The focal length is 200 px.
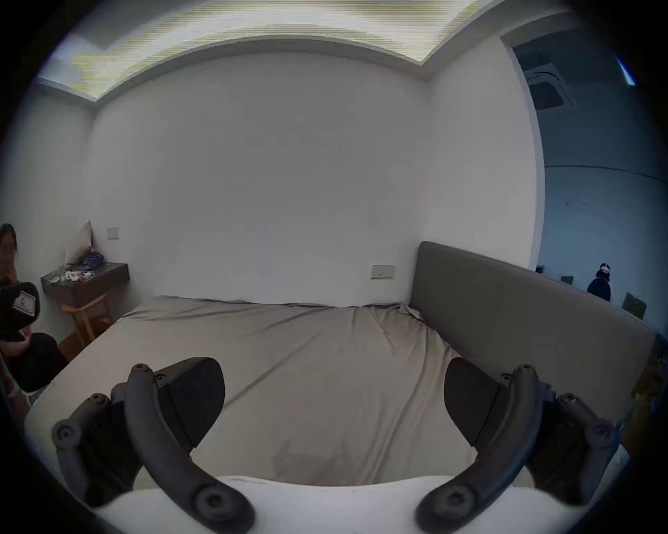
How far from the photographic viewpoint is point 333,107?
1.016 metres

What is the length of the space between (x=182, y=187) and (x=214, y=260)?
0.545m

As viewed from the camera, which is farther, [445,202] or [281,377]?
[445,202]

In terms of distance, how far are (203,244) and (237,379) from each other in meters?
0.889

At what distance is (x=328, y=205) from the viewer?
118.2cm

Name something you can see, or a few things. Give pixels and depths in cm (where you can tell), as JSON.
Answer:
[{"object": "tan sheet", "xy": [307, 362], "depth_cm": 76.9}, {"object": "grey headboard", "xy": [523, 310]}]

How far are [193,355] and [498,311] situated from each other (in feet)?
4.346

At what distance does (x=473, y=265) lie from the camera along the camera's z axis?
81.7 cm

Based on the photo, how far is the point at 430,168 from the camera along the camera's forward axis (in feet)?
4.013

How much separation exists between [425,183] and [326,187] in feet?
2.359

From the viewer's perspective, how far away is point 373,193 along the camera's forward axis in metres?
1.209

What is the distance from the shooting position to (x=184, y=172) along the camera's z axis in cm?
94.8

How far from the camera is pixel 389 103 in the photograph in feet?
3.447

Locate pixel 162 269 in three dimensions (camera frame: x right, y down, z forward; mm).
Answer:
(-1222, 14, 1068)

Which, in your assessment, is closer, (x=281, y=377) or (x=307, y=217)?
(x=281, y=377)

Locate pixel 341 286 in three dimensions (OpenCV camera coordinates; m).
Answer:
(0.049, 0.126, 1.330)

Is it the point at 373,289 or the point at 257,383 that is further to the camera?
the point at 373,289

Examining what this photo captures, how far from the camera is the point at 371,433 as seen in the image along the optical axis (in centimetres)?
44.9
